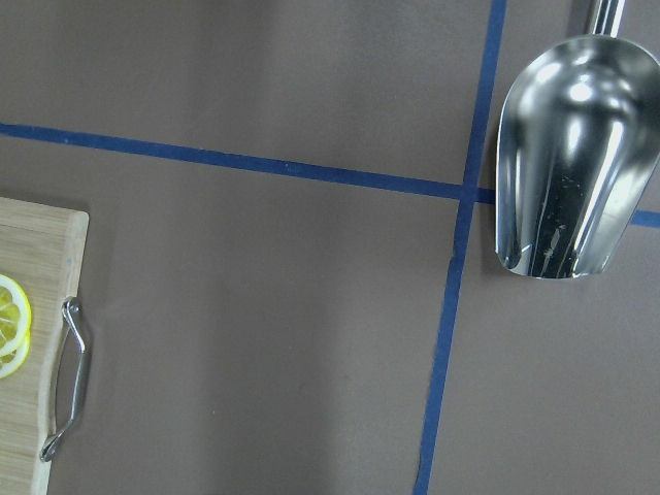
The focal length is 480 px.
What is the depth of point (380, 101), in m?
0.327
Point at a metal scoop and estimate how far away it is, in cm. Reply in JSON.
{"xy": [567, 154], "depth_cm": 28.9}
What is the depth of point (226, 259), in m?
0.338
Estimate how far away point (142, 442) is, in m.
0.345
